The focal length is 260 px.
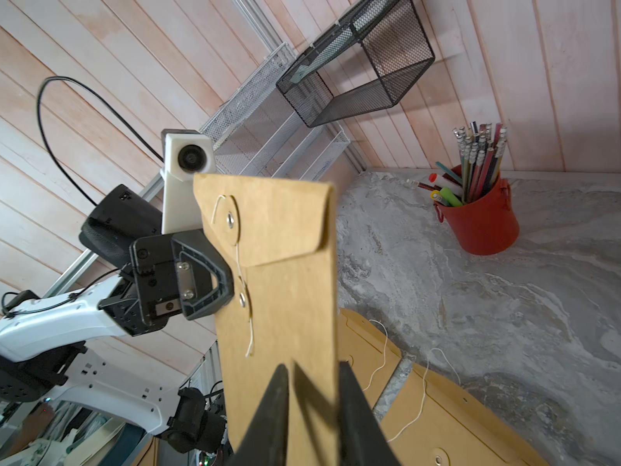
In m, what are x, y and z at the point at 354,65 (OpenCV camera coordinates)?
(0.104, -0.371, 0.612)

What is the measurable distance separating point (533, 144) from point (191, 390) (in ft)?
2.582

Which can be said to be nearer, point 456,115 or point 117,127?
point 456,115

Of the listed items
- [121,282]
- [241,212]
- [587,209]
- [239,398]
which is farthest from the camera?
[587,209]

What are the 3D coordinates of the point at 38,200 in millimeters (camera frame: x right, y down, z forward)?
(-641, -71, 620)

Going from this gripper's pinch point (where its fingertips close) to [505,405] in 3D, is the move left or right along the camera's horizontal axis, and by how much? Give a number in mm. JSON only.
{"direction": "right", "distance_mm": 232}

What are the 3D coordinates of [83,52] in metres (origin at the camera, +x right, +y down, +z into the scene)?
(-0.516, -0.384, 0.594)

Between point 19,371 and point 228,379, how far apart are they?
34.7 centimetres

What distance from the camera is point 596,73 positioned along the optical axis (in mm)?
342

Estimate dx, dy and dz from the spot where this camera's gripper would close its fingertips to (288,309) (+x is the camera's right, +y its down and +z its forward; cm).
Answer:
(-1.0, -2.3, 0.2)

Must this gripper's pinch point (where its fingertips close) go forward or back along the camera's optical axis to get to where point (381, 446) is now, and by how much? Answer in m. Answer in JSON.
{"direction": "back", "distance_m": 0.035}

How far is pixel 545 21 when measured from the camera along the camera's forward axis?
0.343m

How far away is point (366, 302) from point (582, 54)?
1.591 ft

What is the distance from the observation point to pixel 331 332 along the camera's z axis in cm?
7.5

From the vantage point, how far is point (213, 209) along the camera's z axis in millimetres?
169

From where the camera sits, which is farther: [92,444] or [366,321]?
[92,444]

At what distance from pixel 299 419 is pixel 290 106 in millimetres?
761

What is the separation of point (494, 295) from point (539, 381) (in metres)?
0.114

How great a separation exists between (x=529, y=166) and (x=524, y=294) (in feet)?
0.882

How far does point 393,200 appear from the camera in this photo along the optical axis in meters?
0.699

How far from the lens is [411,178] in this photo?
2.303 ft

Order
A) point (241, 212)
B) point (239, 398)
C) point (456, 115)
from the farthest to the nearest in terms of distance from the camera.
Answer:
point (456, 115) > point (239, 398) > point (241, 212)

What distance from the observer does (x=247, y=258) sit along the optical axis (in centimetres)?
12.6

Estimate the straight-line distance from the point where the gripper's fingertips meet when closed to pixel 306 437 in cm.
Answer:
1.7

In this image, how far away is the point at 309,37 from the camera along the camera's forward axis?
65.9cm

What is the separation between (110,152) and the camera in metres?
0.652

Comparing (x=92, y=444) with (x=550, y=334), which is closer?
(x=550, y=334)
